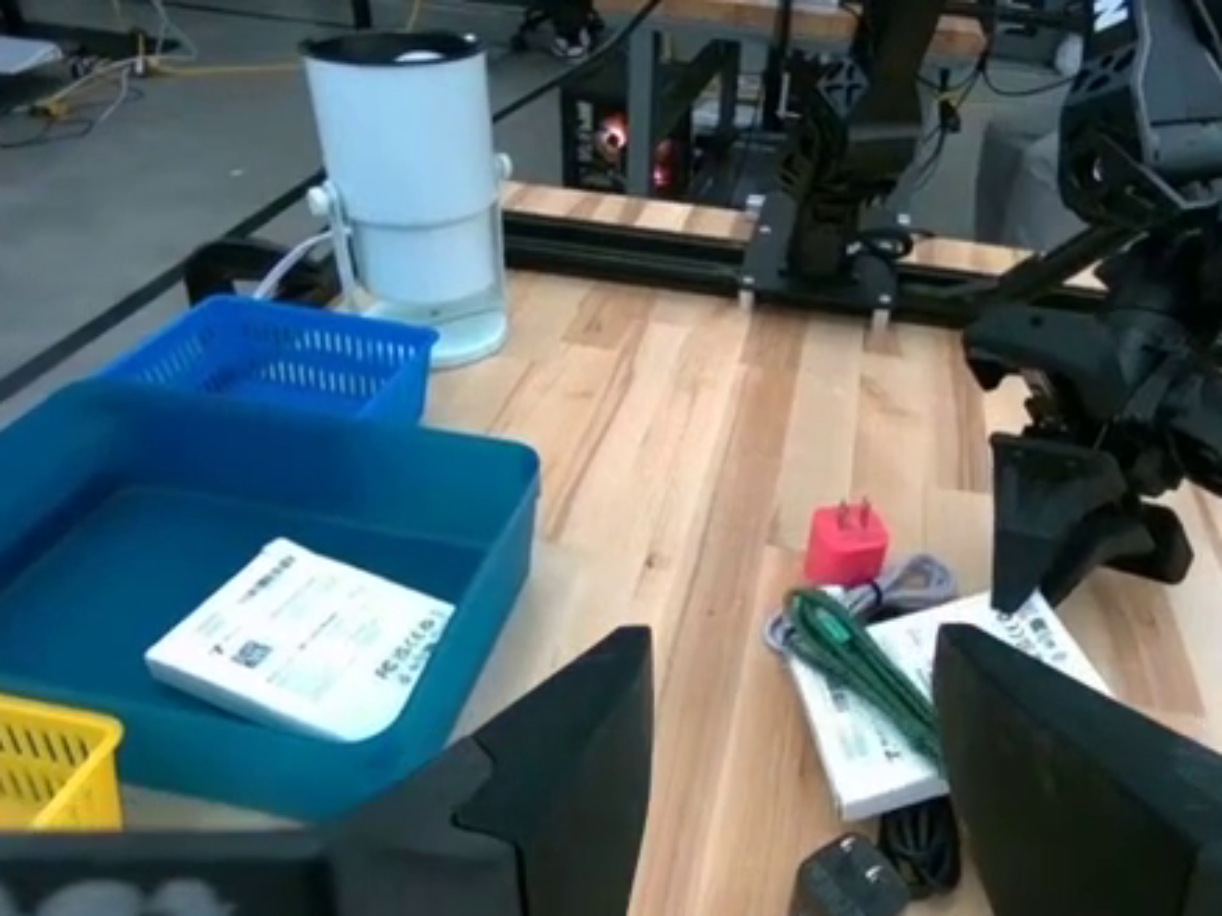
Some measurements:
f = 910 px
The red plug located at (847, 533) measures 4 cm across.
